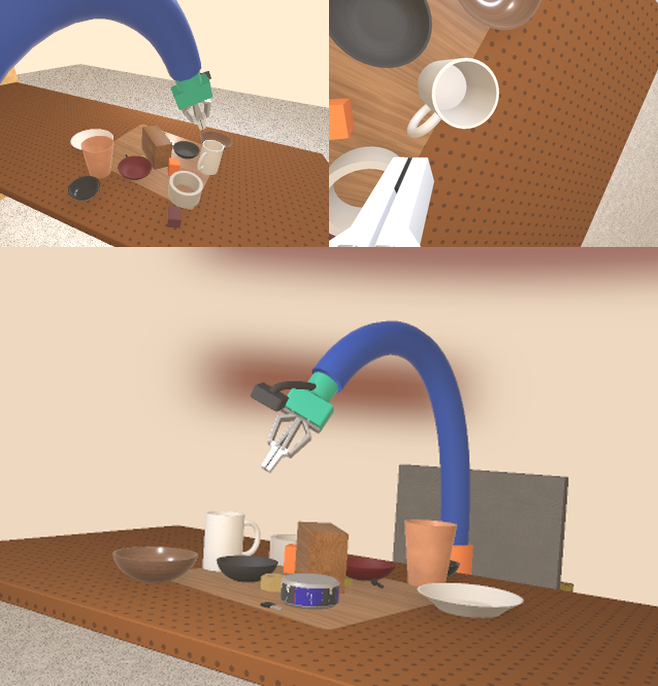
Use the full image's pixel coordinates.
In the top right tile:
Q: How far does the mug at column 455, row 95 lie from the point of view of this shot? (Unit: cm) Tell me briefly.
A: Depth: 30 centimeters.
Q: Need the farther of pixel column 365, row 179 and the block at column 340, row 119 from the camera. Answer in a sentence.
A: Pixel column 365, row 179 is the more distant one.
Q: Could you check which is nearer to the camera, pixel column 344, row 229 or pixel column 619, row 51? Answer in a sentence.
A: That's pixel column 344, row 229.
Q: What's the camera's distance to the bowl at column 381, row 30? (Unit: cm) Tell me briefly.
A: Looks like 24 centimeters.
Q: what is distance of pixel column 375, row 121 to the camera
(Unit: cm) Tell me briefly.
A: Around 26 centimeters.
Q: What's the range from the camera to pixel column 407, row 29? (Unit: cm) Answer in a sentence.
A: That's 25 centimeters.
Q: In this image, is pixel column 594, row 187 over 60 centimeters away from the camera? (yes/no)
A: no
Q: What depth does the camera see pixel column 591, row 119 at? (Unit: cm) Tell me briefly.
A: Around 44 centimeters.
